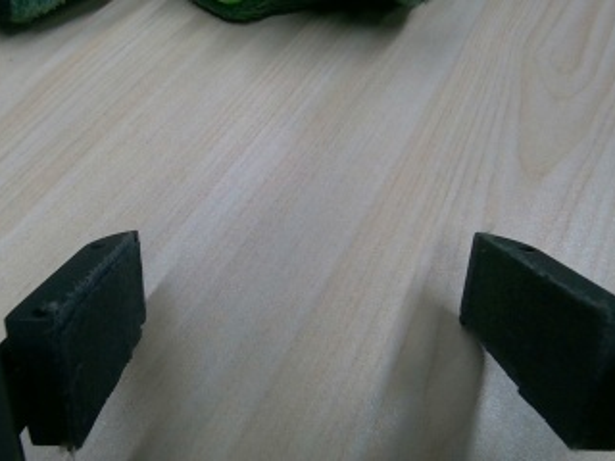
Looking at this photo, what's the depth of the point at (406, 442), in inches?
Approx. 3.7 inches
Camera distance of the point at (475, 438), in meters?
Approx. 0.096 meters
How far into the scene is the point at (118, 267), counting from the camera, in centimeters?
Approx. 7.6 centimeters
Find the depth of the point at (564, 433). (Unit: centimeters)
Approx. 6.8 centimeters
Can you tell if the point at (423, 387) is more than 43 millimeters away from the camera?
Yep
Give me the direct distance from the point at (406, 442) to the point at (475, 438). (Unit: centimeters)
Approx. 1.6 centimeters
